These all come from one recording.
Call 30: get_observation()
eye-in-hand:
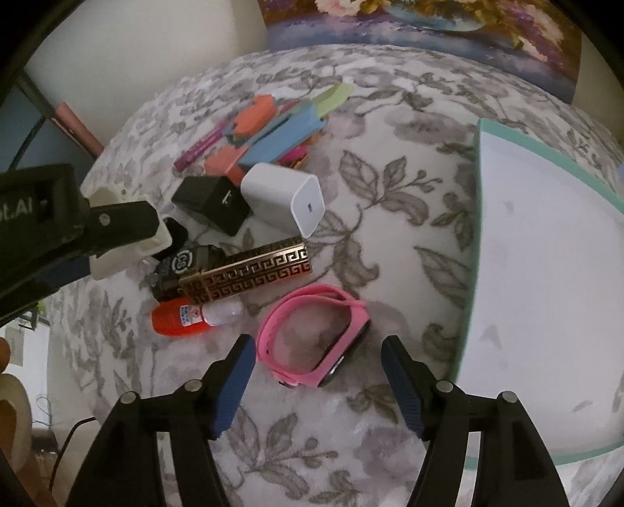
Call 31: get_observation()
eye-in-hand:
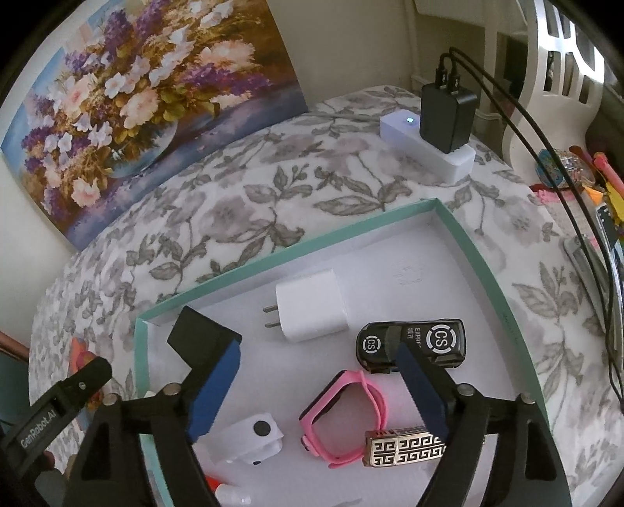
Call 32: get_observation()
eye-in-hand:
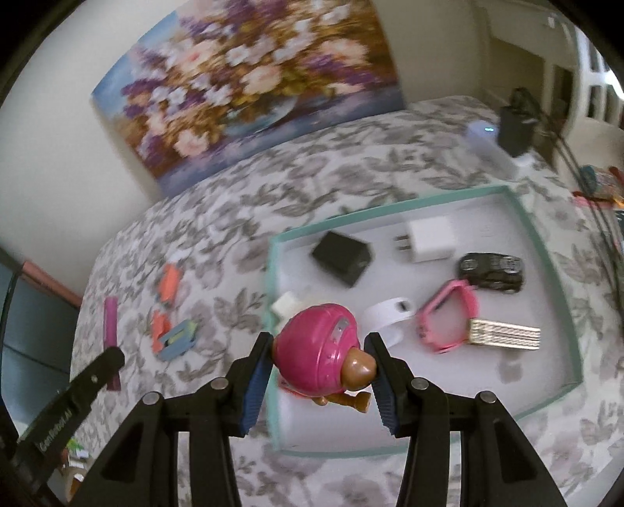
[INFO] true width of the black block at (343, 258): 57 mm.
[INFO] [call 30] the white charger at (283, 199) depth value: 125 mm.
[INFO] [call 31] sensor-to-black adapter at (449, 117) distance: 154 mm.
